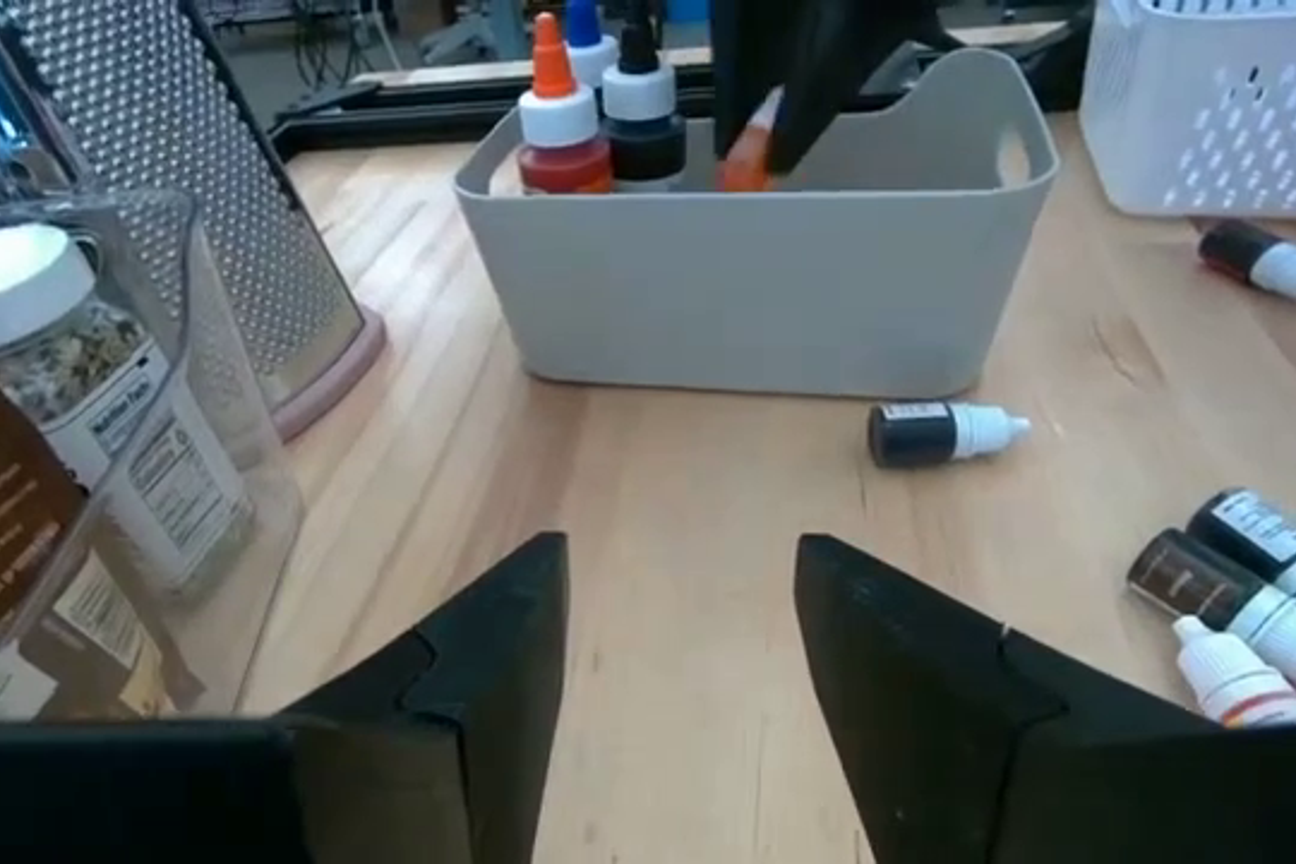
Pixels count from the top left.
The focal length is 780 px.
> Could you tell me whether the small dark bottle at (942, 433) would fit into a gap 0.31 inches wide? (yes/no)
No.
